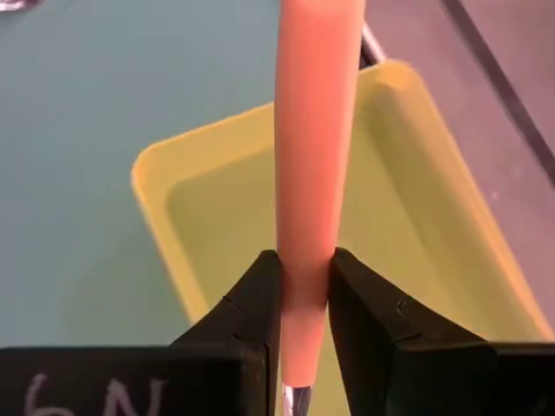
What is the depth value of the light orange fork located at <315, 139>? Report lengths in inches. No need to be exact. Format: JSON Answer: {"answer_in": 3}
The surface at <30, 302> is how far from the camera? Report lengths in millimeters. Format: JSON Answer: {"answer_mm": 227}
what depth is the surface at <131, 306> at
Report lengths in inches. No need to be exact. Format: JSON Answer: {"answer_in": 9}
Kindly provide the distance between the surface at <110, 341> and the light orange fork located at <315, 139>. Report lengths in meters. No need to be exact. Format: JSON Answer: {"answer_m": 0.21}
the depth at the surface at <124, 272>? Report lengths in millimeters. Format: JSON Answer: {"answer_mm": 241}
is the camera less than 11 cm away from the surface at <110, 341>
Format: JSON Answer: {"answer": false}
